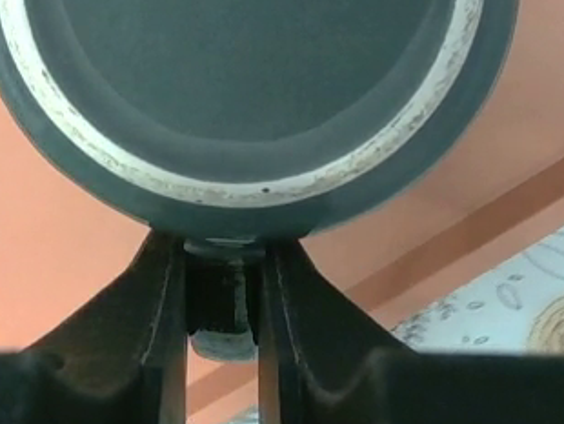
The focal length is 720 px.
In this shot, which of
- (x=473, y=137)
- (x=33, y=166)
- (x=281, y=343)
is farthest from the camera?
(x=33, y=166)

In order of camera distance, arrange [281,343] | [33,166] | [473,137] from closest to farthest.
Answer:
[281,343], [473,137], [33,166]

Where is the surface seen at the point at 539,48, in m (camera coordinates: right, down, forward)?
(0.076, -0.049, 0.212)

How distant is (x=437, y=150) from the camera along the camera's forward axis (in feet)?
0.337

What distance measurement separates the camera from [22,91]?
100 mm

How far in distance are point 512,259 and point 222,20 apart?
174 mm

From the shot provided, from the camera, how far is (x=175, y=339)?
8.5 cm

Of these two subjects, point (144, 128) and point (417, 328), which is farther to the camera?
point (417, 328)

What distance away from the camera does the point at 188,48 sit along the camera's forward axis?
0.329ft

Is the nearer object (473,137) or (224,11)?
(224,11)

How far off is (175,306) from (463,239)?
5.52 inches

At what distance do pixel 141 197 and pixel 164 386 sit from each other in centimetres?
3.6

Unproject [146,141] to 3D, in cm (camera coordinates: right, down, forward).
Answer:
(-2.0, -1.0, 10.2)

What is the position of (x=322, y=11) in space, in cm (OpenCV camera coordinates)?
(0.6, -2.8, 9.9)

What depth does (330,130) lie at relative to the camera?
0.332ft

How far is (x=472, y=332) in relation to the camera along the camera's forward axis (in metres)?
0.254

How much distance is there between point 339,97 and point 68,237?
0.593 ft

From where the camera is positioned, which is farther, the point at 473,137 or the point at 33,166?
the point at 33,166

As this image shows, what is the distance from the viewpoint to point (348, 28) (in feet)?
0.325

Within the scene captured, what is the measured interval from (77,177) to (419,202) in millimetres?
147

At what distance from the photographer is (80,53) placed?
101 millimetres

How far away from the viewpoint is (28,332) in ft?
0.890

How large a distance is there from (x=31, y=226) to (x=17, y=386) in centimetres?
23.5
